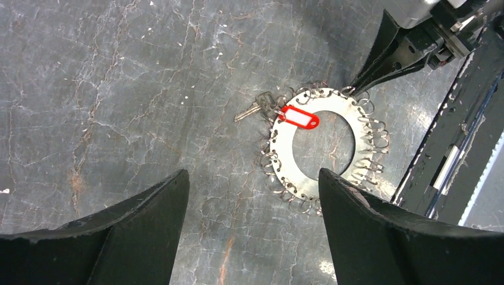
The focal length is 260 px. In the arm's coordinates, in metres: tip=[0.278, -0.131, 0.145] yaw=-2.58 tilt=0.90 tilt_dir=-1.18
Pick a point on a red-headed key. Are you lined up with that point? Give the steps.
Red-headed key: pixel (298, 117)
Spot straight below the gripper: (227, 160)
Error right in the image ~ 0.079 m
Error up in the image ~ 0.048 m
Image right, in the arm's axes = (cos(yaw), sin(yaw)) = (cos(-2.58), sin(-2.58)) = (-0.846, -0.533)
Image up, in the arm's axes = (-sin(yaw), cos(yaw)) = (0.533, -0.846)
Move = error right * image right + error up * image up = 0.079 * (-0.846, -0.533) + 0.048 * (0.533, -0.846) = (-0.041, -0.083) m
New position = tip + move = (0.278, -0.131) + (-0.041, -0.083) = (0.237, -0.214) m
Distance to move = sqrt((-0.041)**2 + (-0.083)**2) = 0.093 m
Lined up (within 0.02 m)? 0.093 >= 0.02, so no
